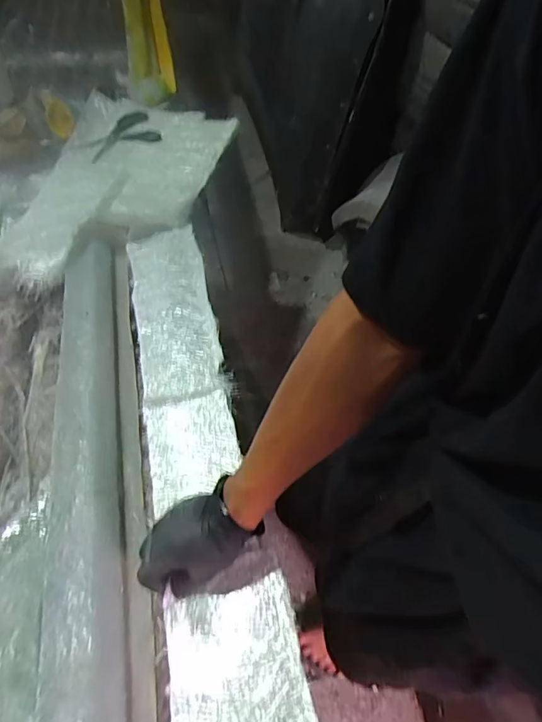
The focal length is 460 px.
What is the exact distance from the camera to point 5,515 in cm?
56.2

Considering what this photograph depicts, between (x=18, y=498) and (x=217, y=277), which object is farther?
(x=217, y=277)

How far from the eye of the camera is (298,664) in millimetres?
455

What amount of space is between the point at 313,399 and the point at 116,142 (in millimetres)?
932

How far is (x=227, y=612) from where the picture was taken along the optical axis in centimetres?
49.1

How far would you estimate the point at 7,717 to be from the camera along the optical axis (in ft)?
1.43

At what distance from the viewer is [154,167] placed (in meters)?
0.97

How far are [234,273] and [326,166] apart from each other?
52.7cm

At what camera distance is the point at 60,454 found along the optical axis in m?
0.59

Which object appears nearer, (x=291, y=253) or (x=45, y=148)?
(x=45, y=148)

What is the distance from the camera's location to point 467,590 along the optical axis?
1.189 feet

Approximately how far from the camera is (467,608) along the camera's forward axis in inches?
14.50

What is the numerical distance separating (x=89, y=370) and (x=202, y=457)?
0.21m

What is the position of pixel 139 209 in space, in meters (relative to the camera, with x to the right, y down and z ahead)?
(-0.247, -0.285, 0.872)

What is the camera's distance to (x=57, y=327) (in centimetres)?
78.3

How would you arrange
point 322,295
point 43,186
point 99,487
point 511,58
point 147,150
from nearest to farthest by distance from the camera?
point 511,58 < point 99,487 < point 43,186 < point 147,150 < point 322,295

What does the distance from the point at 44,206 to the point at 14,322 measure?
239 millimetres

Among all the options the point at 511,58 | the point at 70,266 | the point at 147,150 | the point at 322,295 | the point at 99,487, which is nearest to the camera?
the point at 511,58

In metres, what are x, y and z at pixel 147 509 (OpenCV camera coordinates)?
(-0.156, 0.188, 0.584)

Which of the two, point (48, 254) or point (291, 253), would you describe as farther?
point (291, 253)

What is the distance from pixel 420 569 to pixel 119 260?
0.72 metres

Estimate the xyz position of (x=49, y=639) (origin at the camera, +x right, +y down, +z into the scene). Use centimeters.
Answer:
(-21.5, 27.0, 44.9)

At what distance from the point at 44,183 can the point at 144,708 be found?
0.92m
